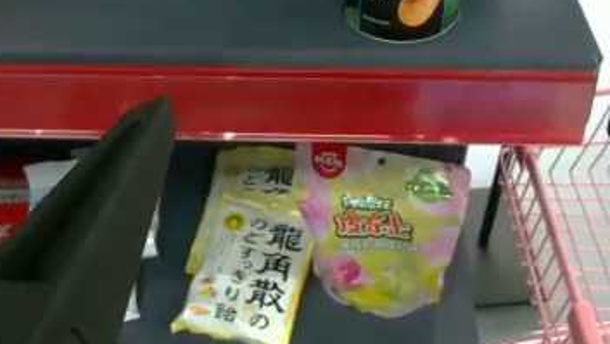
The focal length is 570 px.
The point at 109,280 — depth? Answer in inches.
3.7in.
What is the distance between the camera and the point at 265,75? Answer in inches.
Estimated at 11.5in.
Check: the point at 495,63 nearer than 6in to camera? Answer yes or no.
no
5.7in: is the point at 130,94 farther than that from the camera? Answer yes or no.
yes
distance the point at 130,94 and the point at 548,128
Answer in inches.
My estimate is 8.7in.
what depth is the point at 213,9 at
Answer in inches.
About 12.9in from the camera.
